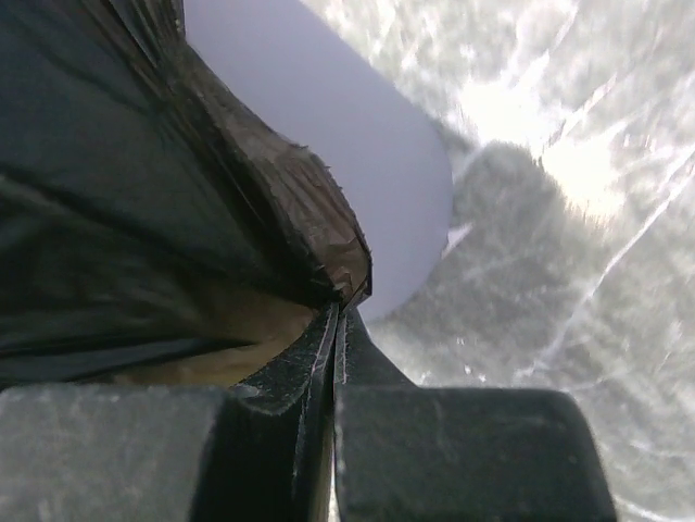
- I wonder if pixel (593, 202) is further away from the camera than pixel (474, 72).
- nope
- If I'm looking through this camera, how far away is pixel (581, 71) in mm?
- 253 mm
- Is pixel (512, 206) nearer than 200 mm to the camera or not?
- nope
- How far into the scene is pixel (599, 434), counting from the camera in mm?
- 243 mm
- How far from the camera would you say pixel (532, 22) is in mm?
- 270 mm
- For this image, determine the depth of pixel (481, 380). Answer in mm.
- 283 mm
